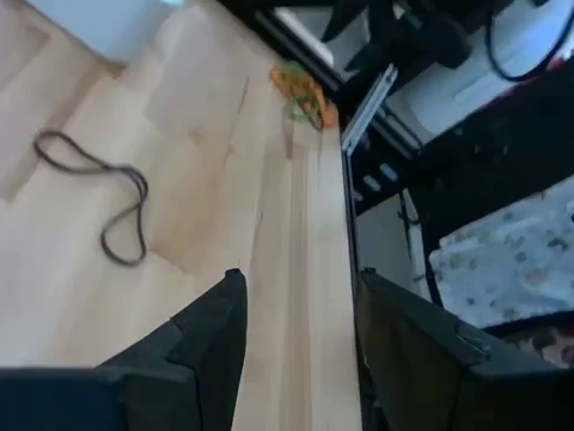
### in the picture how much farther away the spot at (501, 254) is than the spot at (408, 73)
1.55 m.

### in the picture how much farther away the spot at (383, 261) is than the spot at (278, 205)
1.97 m.

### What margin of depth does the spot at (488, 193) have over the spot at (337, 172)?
1.99 m.

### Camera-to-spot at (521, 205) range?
2.23 m.

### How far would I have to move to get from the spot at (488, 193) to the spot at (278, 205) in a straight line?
2.50 m.

